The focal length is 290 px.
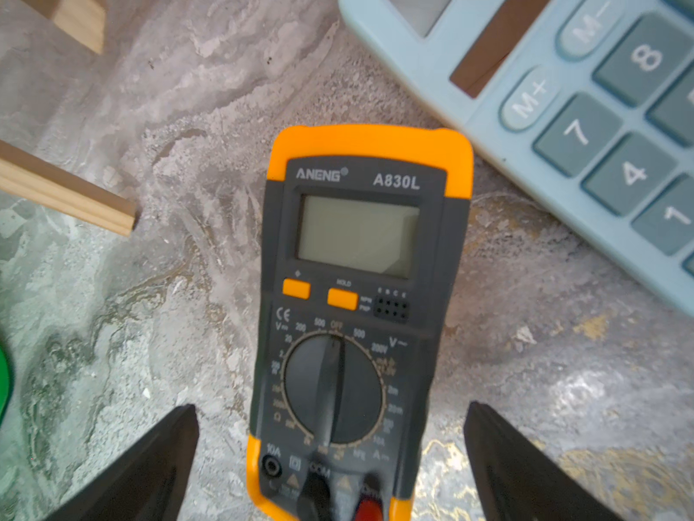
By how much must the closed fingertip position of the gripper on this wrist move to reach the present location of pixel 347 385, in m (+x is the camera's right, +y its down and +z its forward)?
(0.004, -0.009, 0.006)

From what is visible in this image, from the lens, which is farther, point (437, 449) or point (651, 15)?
point (437, 449)

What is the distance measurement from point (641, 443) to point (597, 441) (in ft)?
0.04

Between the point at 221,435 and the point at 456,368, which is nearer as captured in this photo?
the point at 456,368

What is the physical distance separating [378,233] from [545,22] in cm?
7.5

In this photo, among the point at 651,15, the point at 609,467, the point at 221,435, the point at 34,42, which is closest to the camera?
the point at 651,15

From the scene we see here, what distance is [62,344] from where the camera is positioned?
7.57 inches

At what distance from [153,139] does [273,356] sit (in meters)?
0.14

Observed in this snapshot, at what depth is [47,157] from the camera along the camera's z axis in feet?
0.61

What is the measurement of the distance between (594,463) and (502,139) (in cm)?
11.3

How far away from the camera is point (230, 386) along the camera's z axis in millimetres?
155

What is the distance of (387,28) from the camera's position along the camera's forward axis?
0.09 metres

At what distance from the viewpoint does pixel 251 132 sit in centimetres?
14.4

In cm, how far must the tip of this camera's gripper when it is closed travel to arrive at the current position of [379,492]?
2.8

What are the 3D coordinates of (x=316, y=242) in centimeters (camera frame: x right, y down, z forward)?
(-1.1, -0.6, 10.6)

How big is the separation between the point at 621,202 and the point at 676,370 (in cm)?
5.9

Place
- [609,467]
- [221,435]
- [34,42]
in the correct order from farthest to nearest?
1. [34,42]
2. [221,435]
3. [609,467]

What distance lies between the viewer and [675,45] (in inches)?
3.27

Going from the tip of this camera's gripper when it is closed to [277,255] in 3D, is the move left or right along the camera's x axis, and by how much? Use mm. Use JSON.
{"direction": "left", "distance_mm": 22}

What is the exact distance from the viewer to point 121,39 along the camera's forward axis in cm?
16.4

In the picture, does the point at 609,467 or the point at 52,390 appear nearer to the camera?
the point at 609,467

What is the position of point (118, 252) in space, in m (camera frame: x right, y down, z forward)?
(-0.141, -0.004, 0.173)

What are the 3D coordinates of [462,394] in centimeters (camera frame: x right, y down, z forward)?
(4.7, 5.1, 12.3)

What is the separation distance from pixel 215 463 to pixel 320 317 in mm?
122

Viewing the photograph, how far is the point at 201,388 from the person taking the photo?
0.527 ft

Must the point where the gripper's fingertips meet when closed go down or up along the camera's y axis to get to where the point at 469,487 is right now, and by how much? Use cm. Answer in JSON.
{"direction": "down", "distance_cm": 3.8}

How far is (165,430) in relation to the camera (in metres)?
0.07
